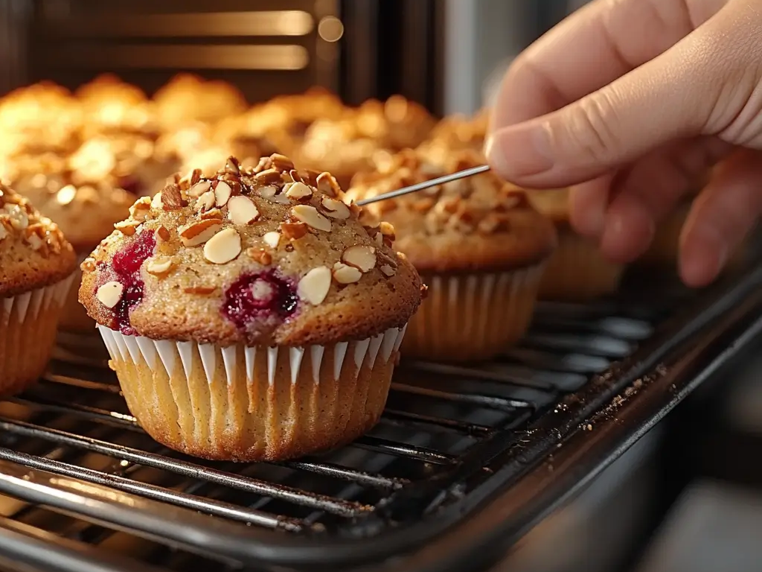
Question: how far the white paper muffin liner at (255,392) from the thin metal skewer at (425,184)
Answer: The white paper muffin liner at (255,392) and the thin metal skewer at (425,184) sit about 3.1 inches from each other.

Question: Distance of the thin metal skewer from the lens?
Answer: Relative to the camera, the thin metal skewer sits at a depth of 14.6 inches.

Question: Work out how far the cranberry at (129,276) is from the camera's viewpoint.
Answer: Measured from the camera, the cranberry at (129,276) is 12.8 inches away.

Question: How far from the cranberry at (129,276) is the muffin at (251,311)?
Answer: A string stretched from the muffin at (251,311) to the cranberry at (129,276) would measure 1.2 inches.

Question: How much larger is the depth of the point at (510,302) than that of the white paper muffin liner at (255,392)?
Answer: The depth gap between the white paper muffin liner at (255,392) and the farther point at (510,302) is 3.1 inches.

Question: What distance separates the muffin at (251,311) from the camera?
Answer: The distance between the lens and the muffin at (251,311) is 12.3 inches.

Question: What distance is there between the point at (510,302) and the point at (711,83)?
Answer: The distance separating the point at (510,302) and the point at (711,83) is roughly 3.7 inches.

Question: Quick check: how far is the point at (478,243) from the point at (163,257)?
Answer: As the crow flies, the point at (478,243) to the point at (163,257) is 4.2 inches.

